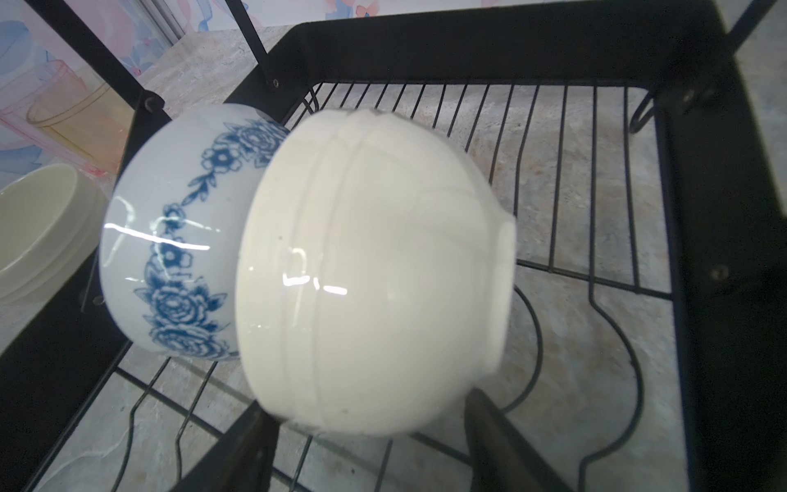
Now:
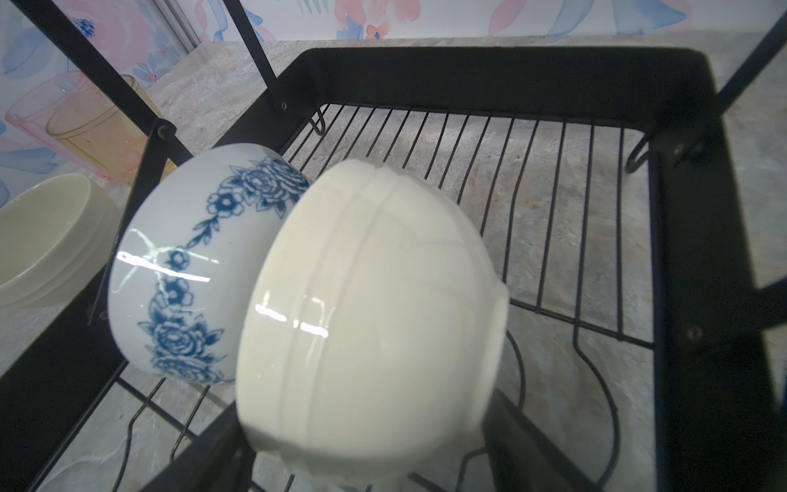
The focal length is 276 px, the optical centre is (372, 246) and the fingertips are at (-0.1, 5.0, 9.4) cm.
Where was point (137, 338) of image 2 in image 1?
[133, 307]
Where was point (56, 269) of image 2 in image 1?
[44, 261]
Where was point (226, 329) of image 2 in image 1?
[230, 292]
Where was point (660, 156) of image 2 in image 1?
[667, 109]
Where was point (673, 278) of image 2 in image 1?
[690, 226]
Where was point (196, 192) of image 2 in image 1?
[189, 148]
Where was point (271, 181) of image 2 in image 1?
[269, 138]
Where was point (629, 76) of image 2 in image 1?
[632, 28]
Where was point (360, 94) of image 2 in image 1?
[354, 70]
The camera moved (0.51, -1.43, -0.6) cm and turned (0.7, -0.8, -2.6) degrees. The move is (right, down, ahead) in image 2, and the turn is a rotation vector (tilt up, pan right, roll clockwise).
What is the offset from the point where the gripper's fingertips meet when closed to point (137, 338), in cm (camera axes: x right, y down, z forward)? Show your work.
Same point in image 1: (133, 307)
Lens distortion: small
With the camera's turn undone = (133, 307) rotated by (-0.7, 0.8, 2.6) degrees = (137, 299)
Shift in y = 299 - 338 = -39 px
Pixels from centre = 299 - 246 = 53 px
Depth = (focal length * move down - pixels from centre * move ahead) / shift = (276 * (-1.43) - 53 * (-0.6)) / (-39) = (-394.68 - (-31.8)) / (-39) = -362.88 / (-39) = 9.3 cm
Right of the camera: about -7.9 cm
Down from the camera: about 2.9 cm
Offset = (right, down, depth) - fingertips = (-7.9, 2.9, 9.3) - (-0.1, 5.0, 9.4) = (-7.8, -2.1, -0.1) cm
Between the fingers? no
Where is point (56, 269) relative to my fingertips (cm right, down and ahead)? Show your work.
Same point in image 1: (44, 261)
Lens distortion: small
With the camera's turn undone = (44, 261) rotated by (-0.7, 0.8, 2.6) degrees = (53, 250)
Shift in y = 250 - 269 = -19 px
Pixels from centre = 250 - 246 = 4 px
Depth = (focal length * move down - pixels from centre * move ahead) / shift = (276 * (-1.43) - 4 * (-0.6)) / (-19) = (-394.68 - (-2.4)) / (-19) = -392.28 / (-19) = 20.6 cm
Right of the camera = (x - centre x) * depth / focal length = (56 - 372) * 20.6 / 276 = -23.6 cm
Down from the camera = (y - centre y) * depth / focal length = (269 - 246) * 20.6 / 276 = 1.7 cm
Offset = (right, down, depth) - fingertips = (-23.6, 1.7, 20.6) - (-0.1, 5.0, 9.4) = (-23.5, -3.3, 11.2) cm
Between the fingers? no
